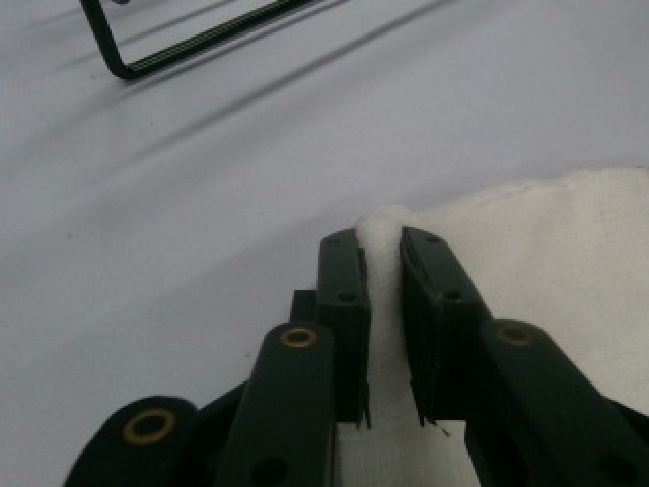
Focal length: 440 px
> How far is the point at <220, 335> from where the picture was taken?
106 millimeters
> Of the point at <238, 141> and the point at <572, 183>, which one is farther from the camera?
The point at <238, 141>
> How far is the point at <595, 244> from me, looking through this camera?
100 millimeters
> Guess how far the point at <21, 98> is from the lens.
123 millimeters
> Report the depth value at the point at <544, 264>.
96 millimeters
